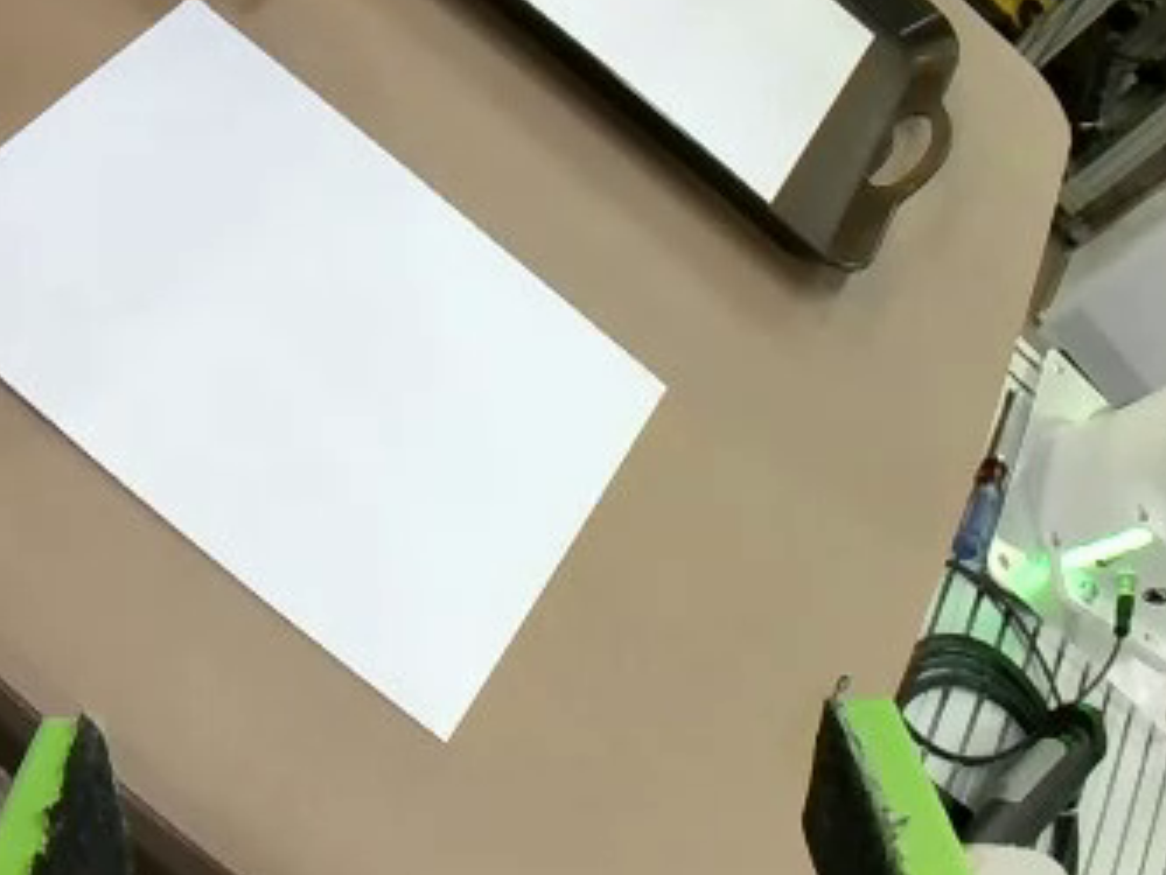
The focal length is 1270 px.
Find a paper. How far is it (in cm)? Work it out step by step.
Location: (197, 267)
Edges: (24, 126), (554, 568)
Size in pixels = √((554 − 24)² + (568 − 126)²) = 690 px
Physical size ≈ 29.6 cm
Depth = focal length × physical size ÷ size in pixels = 1270 × 29.6 ÷ 690 = 54.5 cm
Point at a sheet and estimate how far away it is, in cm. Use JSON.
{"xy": [702, 19], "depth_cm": 73.1}
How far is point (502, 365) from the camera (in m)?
0.57
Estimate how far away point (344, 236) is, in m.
0.56
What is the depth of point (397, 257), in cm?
57.0
